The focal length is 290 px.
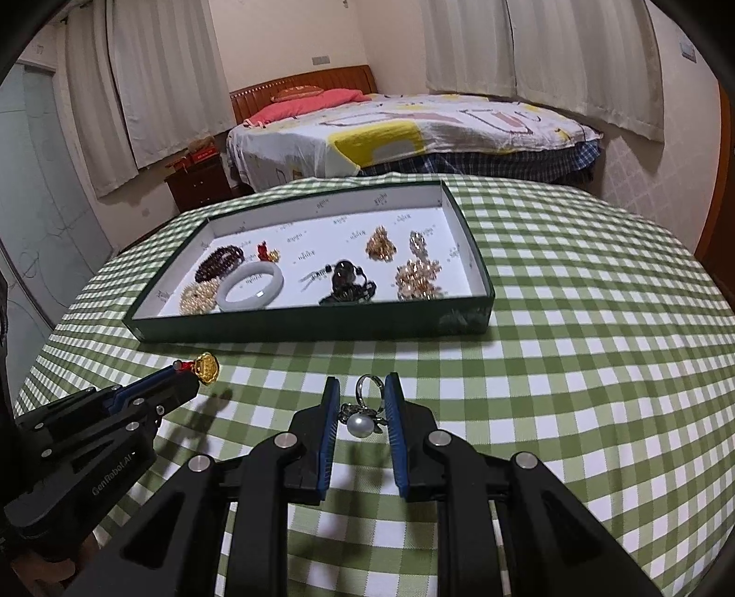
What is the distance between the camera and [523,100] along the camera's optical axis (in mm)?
1194

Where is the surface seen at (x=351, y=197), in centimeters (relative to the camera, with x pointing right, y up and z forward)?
(-2.0, 12.5, 33.9)

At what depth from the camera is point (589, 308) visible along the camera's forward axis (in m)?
0.186

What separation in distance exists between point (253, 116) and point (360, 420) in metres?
2.440

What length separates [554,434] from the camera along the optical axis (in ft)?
0.406

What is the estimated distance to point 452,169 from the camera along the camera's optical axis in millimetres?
644

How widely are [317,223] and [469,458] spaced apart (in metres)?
0.327

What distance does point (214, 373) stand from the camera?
16.1cm

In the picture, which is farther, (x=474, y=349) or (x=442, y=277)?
(x=442, y=277)

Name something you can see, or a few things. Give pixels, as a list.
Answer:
- thin metal ring (364, 406)

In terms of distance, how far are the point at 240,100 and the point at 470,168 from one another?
7.184 feet

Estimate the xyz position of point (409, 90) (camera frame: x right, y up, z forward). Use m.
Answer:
(0.377, 1.819, 1.992)

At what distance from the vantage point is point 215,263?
0.287 metres

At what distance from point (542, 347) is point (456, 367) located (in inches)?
2.55

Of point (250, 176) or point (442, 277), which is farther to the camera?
point (250, 176)

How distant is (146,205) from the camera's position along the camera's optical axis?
184.6cm

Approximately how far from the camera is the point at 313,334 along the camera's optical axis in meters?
0.198
